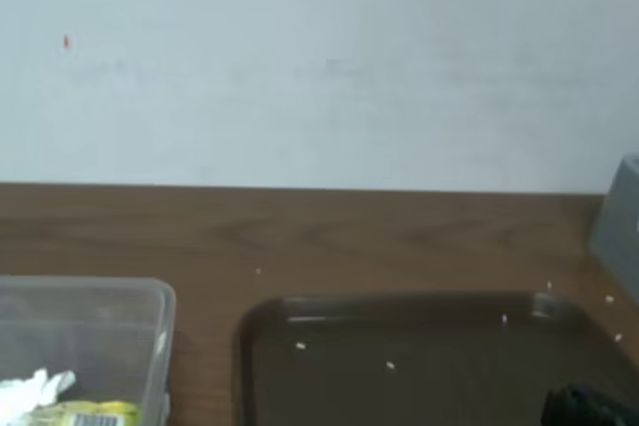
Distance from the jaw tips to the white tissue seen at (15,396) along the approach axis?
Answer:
Approximately 8.2 in.
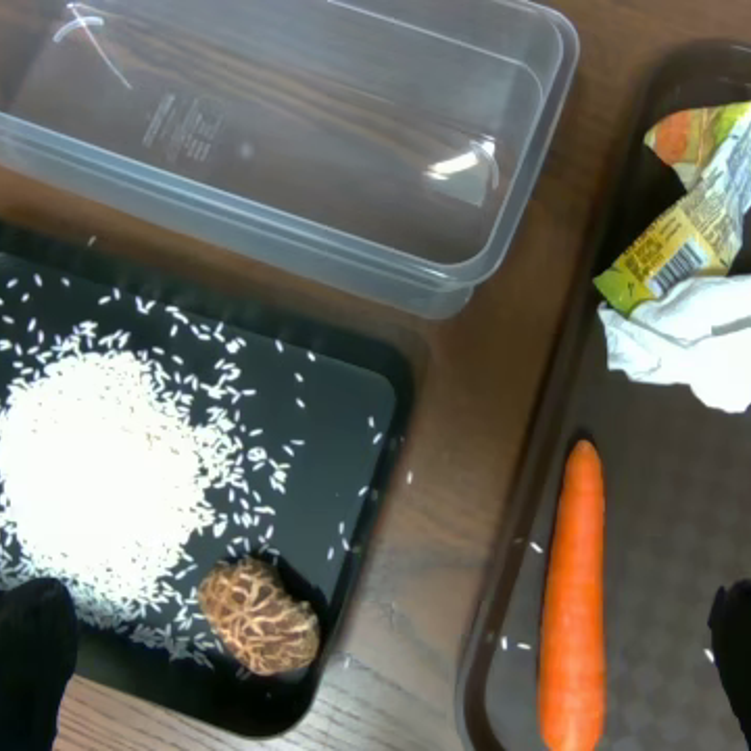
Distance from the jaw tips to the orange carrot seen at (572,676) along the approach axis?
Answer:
Approximately 5.6 in.
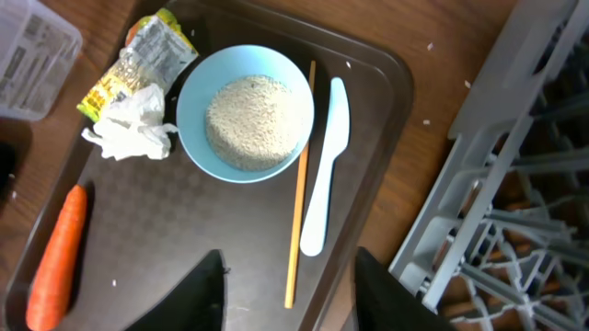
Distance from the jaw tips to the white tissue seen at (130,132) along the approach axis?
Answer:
Approximately 7.6 in.
